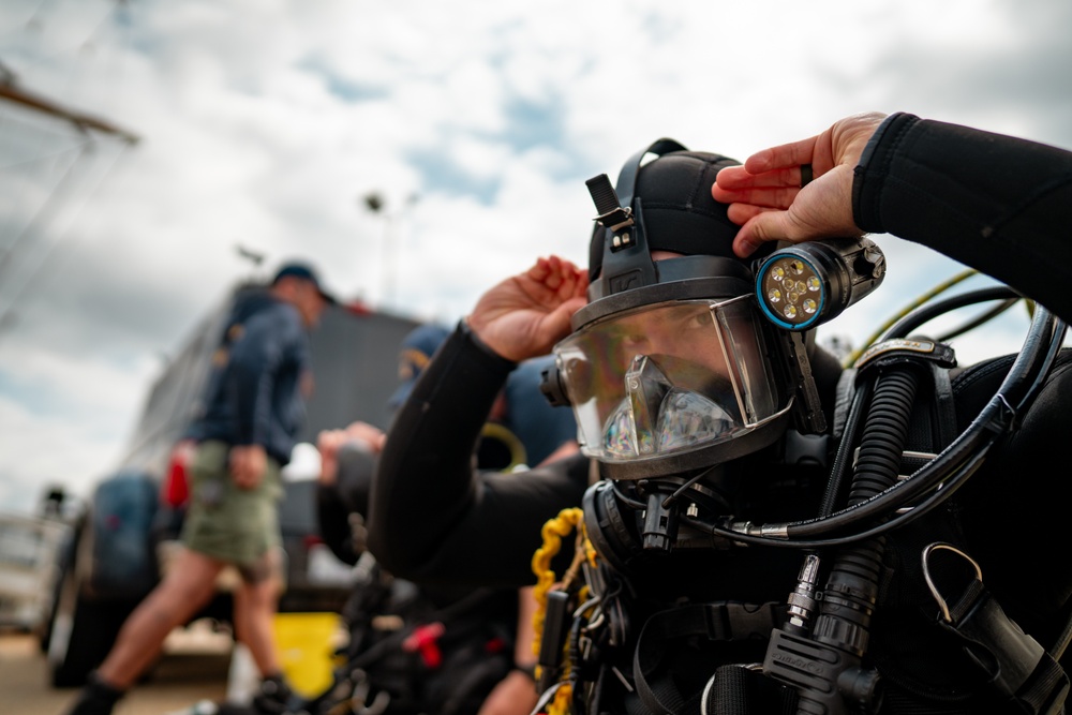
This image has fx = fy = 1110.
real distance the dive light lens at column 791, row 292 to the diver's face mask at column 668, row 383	14.2 centimeters.
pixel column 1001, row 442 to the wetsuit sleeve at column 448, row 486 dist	57.1 centimeters.
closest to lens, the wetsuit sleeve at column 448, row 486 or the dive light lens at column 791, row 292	The dive light lens.
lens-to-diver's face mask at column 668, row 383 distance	97.1 centimeters.
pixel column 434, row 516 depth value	120.0 centimeters.
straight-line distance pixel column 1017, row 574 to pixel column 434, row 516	58.6 centimeters.
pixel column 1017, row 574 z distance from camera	87.4 centimeters.
